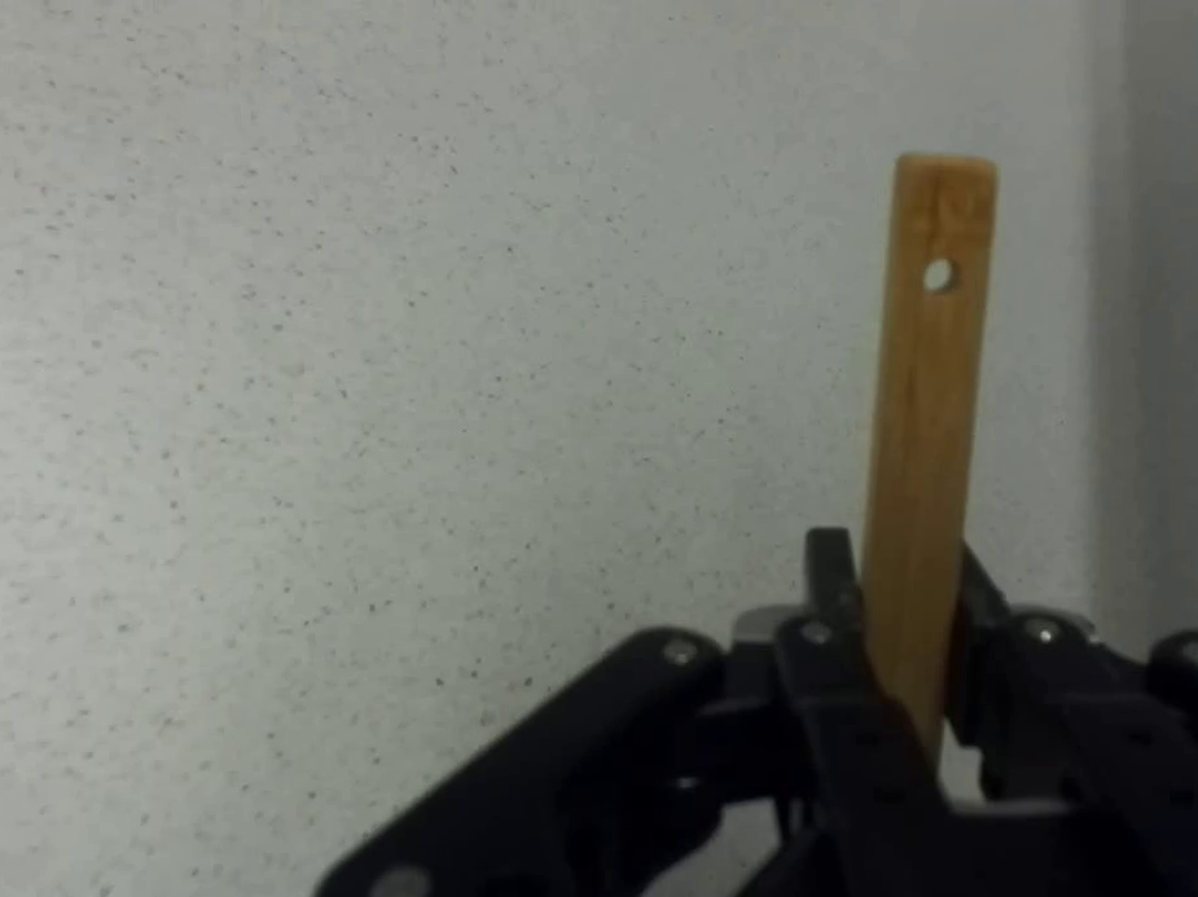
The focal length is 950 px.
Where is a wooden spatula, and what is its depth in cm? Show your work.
Position in the image: (933, 390)
Endpoints: (871, 453), (970, 461)
Span in the image = √((970 − 871)² + (461 − 453)²) = 99 px
Real span ≈ 1.4 cm
Distance = focal length × real span ÷ span in the image = 950 × 1.4 ÷ 99 = 13.4 cm
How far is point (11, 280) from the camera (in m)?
0.255
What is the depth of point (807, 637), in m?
0.126
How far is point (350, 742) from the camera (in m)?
0.262
